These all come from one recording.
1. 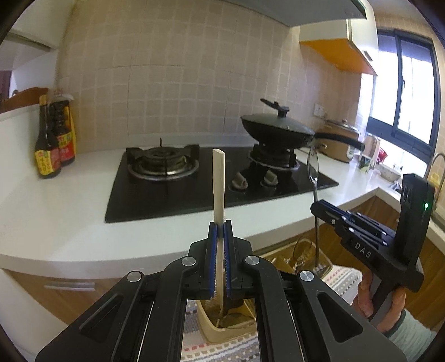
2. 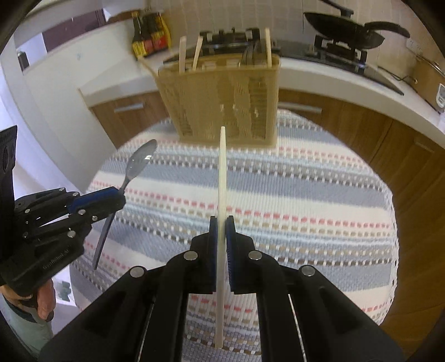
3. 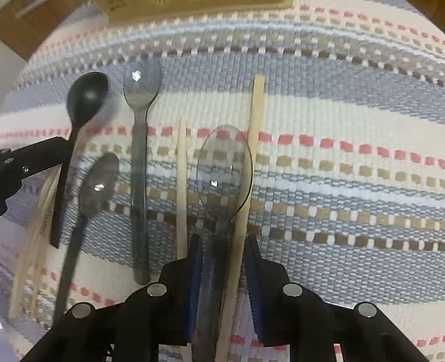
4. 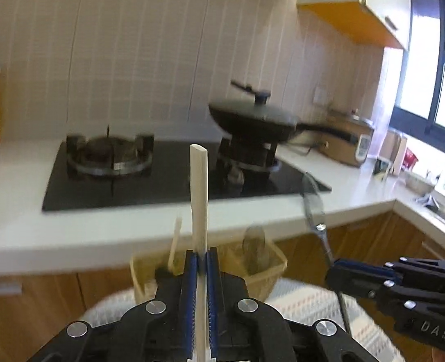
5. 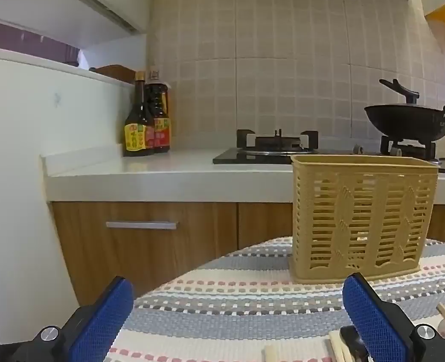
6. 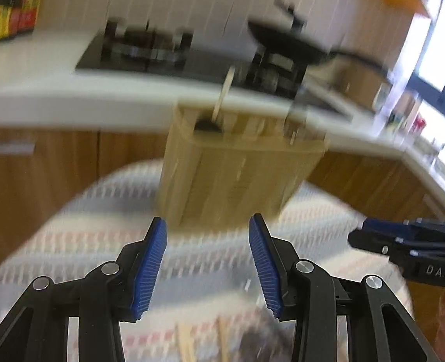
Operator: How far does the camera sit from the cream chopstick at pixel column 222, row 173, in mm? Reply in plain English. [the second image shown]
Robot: That's 137 mm.
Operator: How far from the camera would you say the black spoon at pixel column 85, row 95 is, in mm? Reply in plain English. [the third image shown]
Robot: Approximately 151 mm.
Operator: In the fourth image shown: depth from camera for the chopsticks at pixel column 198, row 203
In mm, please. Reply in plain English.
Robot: Looks like 114 mm.
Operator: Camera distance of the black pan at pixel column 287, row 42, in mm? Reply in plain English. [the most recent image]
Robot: About 556 mm.
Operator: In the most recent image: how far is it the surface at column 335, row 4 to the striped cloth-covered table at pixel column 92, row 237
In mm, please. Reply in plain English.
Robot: My estimate is 1308 mm.
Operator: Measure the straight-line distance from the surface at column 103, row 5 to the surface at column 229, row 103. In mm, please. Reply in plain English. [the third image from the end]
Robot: About 546 mm.
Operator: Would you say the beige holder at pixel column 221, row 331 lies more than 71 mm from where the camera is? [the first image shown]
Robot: Yes.
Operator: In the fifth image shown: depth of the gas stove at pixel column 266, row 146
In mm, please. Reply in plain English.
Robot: That's 682 mm.
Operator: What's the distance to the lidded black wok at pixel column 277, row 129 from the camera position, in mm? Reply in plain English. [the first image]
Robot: Close to 513 mm.
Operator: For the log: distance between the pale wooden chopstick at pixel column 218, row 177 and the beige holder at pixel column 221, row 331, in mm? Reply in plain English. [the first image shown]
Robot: About 148 mm.
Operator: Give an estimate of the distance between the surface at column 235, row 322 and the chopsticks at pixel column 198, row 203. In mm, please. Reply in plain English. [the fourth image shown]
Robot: I get 57 mm.
